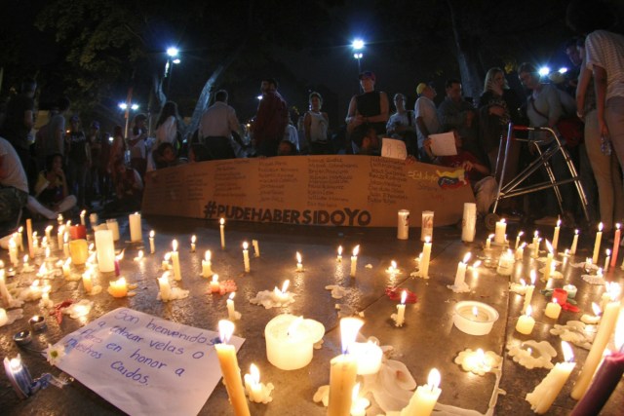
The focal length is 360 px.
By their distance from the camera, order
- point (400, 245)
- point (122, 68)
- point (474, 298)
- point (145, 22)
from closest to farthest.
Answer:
point (474, 298) → point (400, 245) → point (145, 22) → point (122, 68)

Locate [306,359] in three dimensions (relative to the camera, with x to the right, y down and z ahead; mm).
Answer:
(-30, 864, 2059)

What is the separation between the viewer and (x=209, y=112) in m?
7.48

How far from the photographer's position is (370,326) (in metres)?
2.49

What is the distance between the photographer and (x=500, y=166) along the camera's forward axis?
5.96m

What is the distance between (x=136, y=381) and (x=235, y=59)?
632 inches

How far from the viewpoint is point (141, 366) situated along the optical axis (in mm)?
2062

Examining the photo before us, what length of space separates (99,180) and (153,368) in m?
10.3

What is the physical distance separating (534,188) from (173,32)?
14.5 metres

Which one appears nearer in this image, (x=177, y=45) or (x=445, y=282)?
(x=445, y=282)

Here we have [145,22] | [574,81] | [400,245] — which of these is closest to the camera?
[400,245]

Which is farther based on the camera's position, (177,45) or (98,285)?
(177,45)

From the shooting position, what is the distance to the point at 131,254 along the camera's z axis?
14.2ft

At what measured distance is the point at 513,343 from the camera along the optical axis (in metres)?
2.27

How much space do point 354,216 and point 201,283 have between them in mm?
2809

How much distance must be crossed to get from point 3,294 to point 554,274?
470 cm

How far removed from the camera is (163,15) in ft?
43.5

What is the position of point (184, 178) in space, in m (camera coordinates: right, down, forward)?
(-2.32, -0.53, 6.62)

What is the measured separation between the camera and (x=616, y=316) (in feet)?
5.23

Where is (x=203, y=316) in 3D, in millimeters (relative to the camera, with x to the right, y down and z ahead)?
(-808, 804, 2693)

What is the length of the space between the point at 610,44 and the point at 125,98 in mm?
26451

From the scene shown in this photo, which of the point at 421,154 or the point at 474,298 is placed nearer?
the point at 474,298

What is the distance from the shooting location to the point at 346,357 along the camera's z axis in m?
1.20
